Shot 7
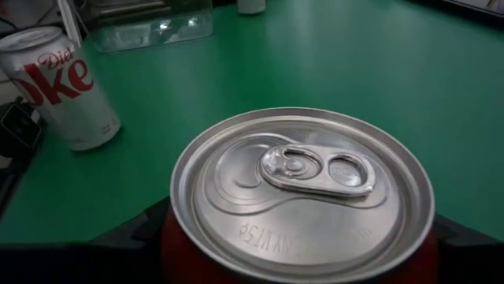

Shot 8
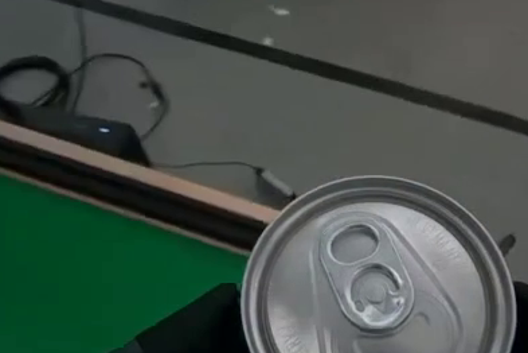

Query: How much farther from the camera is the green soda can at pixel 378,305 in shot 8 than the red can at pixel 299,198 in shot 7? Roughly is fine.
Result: 2 cm
